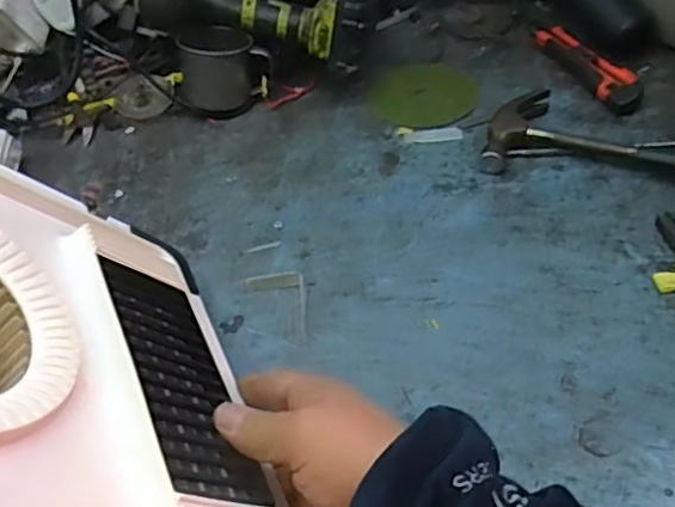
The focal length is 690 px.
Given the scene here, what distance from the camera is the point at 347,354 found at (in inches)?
18.95

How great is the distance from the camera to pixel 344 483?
0.322 m

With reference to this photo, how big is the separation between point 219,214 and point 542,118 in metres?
0.306

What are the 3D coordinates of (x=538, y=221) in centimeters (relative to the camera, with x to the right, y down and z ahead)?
(15.9, -2.5, 54.4)

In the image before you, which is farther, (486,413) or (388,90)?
(388,90)

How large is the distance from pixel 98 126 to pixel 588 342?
494mm

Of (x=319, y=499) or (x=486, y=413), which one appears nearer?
(x=319, y=499)

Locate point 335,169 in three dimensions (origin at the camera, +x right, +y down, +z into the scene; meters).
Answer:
(-0.002, -0.075, 0.616)

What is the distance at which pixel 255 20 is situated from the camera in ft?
2.145

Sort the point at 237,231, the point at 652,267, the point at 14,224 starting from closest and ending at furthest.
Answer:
the point at 14,224
the point at 652,267
the point at 237,231

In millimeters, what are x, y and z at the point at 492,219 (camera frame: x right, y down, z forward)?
(124, -27, 550)

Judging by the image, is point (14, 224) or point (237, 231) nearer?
point (14, 224)

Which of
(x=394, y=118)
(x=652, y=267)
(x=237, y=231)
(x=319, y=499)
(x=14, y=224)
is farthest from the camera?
(x=394, y=118)

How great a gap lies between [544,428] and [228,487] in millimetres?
198

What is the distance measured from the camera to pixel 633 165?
0.579 meters

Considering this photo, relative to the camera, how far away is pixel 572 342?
1.542 ft

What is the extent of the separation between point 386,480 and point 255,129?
0.430 meters

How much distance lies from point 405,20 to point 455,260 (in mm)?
357

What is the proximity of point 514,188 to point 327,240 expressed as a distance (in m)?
0.162

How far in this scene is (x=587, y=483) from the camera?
0.402 m

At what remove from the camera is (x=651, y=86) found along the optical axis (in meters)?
0.648

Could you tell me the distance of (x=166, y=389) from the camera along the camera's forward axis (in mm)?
387

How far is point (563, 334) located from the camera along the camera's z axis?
1.561 ft
